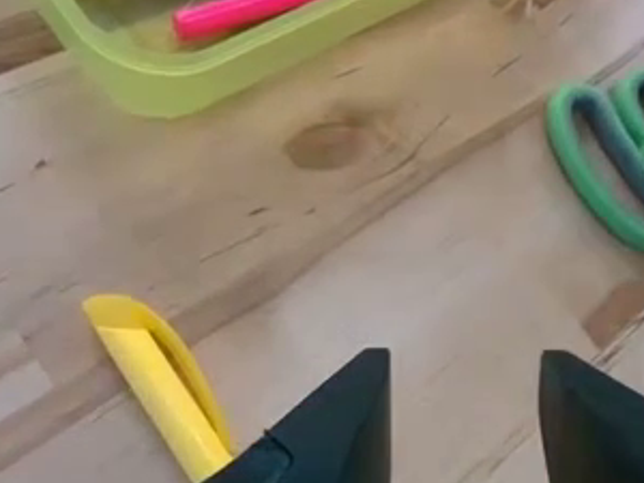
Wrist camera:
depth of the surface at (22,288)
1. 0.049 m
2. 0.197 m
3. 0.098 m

2. 0.197 m

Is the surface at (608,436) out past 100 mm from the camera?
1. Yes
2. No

2. No

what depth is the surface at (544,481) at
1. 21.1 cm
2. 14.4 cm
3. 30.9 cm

1. 21.1 cm

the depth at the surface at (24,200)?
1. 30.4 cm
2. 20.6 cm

2. 20.6 cm

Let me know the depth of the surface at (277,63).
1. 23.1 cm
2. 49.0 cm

1. 23.1 cm

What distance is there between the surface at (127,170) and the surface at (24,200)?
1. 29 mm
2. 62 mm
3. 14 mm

1. 29 mm

